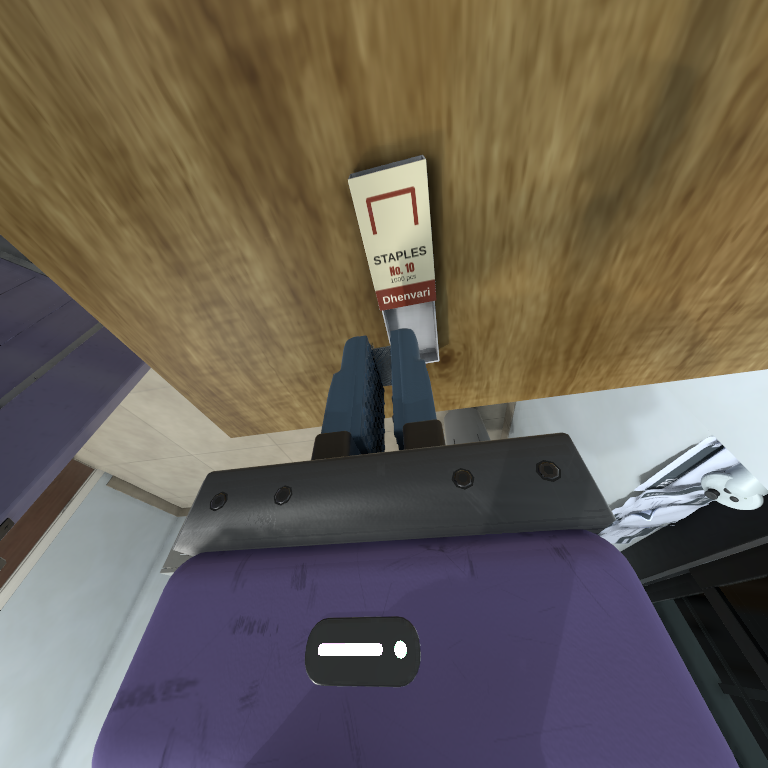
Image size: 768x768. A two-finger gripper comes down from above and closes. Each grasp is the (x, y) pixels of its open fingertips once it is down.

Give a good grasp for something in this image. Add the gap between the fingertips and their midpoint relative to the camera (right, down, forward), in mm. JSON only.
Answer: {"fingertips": [[345, 253], [454, 228]], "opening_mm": 54, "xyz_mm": [7, -70, 132]}

